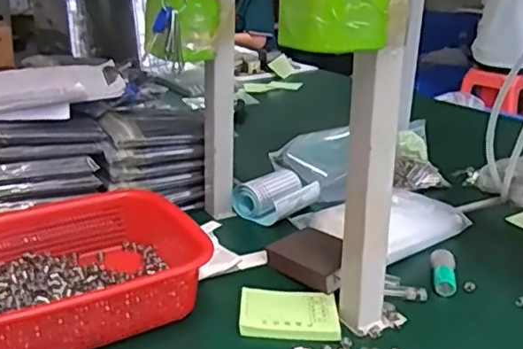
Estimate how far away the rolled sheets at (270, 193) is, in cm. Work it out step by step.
Endpoints: (235, 212), (318, 182)
Actual size ≈ 12.6 cm
Size in the image = √((318 - 235)² + (212 - 182)²) = 88 px
Focal length ≈ 590 px
Depth = focal length × actual size / size in the image = 590 × 12.6 / 88 = 84.5 cm
